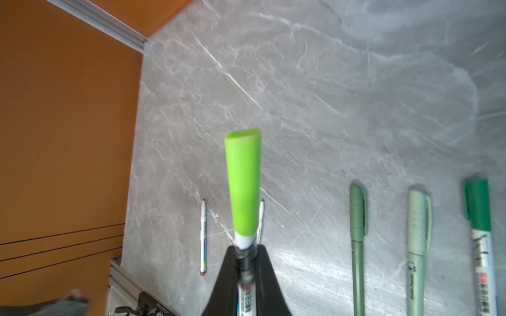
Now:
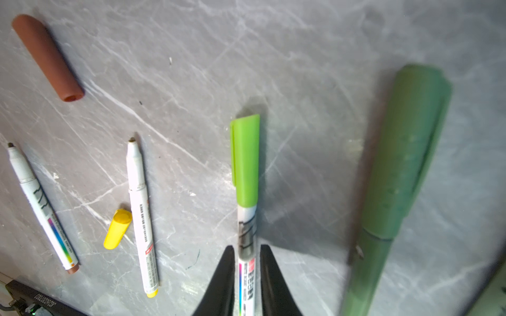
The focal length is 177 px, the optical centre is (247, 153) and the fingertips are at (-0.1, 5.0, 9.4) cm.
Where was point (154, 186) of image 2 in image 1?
[265, 221]
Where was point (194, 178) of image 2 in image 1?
[284, 218]
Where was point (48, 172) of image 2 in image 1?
[213, 213]
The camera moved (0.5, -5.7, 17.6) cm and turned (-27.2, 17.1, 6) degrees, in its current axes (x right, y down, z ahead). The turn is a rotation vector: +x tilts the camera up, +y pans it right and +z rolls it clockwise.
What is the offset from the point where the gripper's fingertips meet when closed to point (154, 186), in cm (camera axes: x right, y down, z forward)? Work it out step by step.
Match in image 1: (265, 221)
Lens distortion: small
Corrected for the turn = (265, 221) rotated by (27.2, -17.1, -6) degrees = (214, 134)
Parallax in x = 214 - 154 = 60 px
Pixels from centre = 214 - 247 = -33 px
Depth = (focal length · move right - pixels from centre · move ahead) / parallax = (177 · 0.5 - (-33) · 17.6) / 60 = (88.5 - (-580.8)) / 60 = 669.3 / 60 = 11.2 cm
Right of the camera = (x - centre x) · depth / focal length = (154 - 247) · 11.2 / 177 = -5.9 cm
Down from the camera = (y - centre y) · depth / focal length = (186 - 153) · 11.2 / 177 = 2.1 cm
From the fingertips = (right, down, depth) - fingertips = (-5.9, 2.1, 11.2) - (-0.1, 5.0, 9.4) = (-5.8, -2.9, 1.8) cm
Between the fingers? no
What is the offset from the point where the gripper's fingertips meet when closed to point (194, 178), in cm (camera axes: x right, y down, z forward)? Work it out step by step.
Match in image 1: (284, 218)
Lens distortion: small, but non-square pixels can throw off triangulation
Depth by eye ≈ 10.4 cm
Right of the camera = (x - centre x) · depth / focal length = (194 - 247) · 10.4 / 177 = -3.1 cm
Down from the camera = (y - centre y) · depth / focal length = (178 - 153) · 10.4 / 177 = 1.5 cm
From the fingertips = (right, down, depth) - fingertips = (-3.1, 1.5, 10.4) - (-0.1, 5.0, 9.4) = (-3.0, -3.5, 1.0) cm
Between the fingers? no
